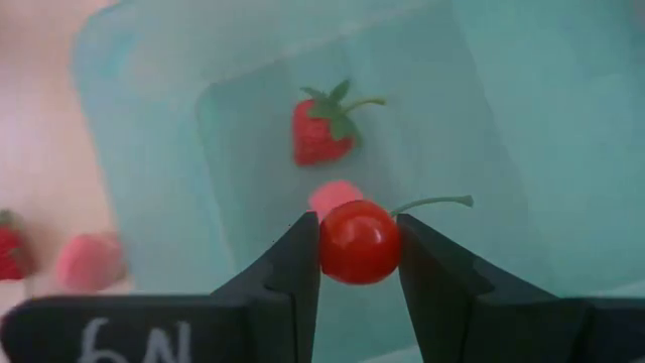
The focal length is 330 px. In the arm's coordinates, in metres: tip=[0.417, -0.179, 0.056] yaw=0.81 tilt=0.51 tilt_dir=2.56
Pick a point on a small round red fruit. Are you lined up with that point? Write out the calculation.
Small round red fruit: at (359, 231)
Where the gripper would land: (353, 236)
Offset right in the image ~ 0.002 m
Offset up in the image ~ 0.002 m
Image right, in the arm's axes = (cos(yaw), sin(yaw)) = (cos(0.81), sin(0.81)) = (0.689, 0.724)
Image up, in the arm's axes = (-sin(yaw), cos(yaw)) = (-0.724, 0.689)
Move = offset right * image right + offset up * image up = 0.002 * (0.689, 0.724) + 0.002 * (-0.724, 0.689) = (0.000, 0.003) m
New position = tip + move = (0.417, -0.179) + (0.000, 0.003) = (0.417, -0.176) m
Length of the move = sqrt(0.000**2 + 0.003**2) = 0.003 m
Lined up (within 0.02 m)? 0.003 < 0.02, so yes
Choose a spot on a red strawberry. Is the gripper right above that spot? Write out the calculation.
Red strawberry: at (326, 131)
Where the gripper would land: (353, 236)
Offset right in the image ~ -0.012 m
Offset up in the image ~ 0.047 m
Image right, in the arm's axes = (cos(yaw), sin(yaw)) = (cos(0.81), sin(0.81)) = (0.689, 0.724)
Image up, in the arm's axes = (-sin(yaw), cos(yaw)) = (-0.724, 0.689)
Move = offset right * image right + offset up * image up = -0.012 * (0.689, 0.724) + 0.047 * (-0.724, 0.689) = (-0.042, 0.024) m
New position = tip + move = (0.417, -0.179) + (-0.042, 0.024) = (0.375, -0.155) m
Length of the move = sqrt((-0.042)**2 + 0.024**2) = 0.048 m
Lined up (within 0.02 m)? 0.048 >= 0.02, so no
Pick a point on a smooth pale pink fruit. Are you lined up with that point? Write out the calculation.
Smooth pale pink fruit: at (91, 265)
Where the gripper would land: (353, 236)
Offset right in the image ~ -0.133 m
Offset up in the image ~ -0.017 m
Image right, in the arm's axes = (cos(yaw), sin(yaw)) = (cos(0.81), sin(0.81)) = (0.689, 0.724)
Image up, in the arm's axes = (-sin(yaw), cos(yaw)) = (-0.724, 0.689)
Move = offset right * image right + offset up * image up = -0.133 * (0.689, 0.724) + (-0.017) * (-0.724, 0.689) = (-0.079, -0.108) m
New position = tip + move = (0.417, -0.179) + (-0.079, -0.108) = (0.338, -0.287) m
Length of the move = sqrt((-0.079)**2 + (-0.108)**2) = 0.134 m
Lined up (within 0.02 m)? 0.134 >= 0.02, so no
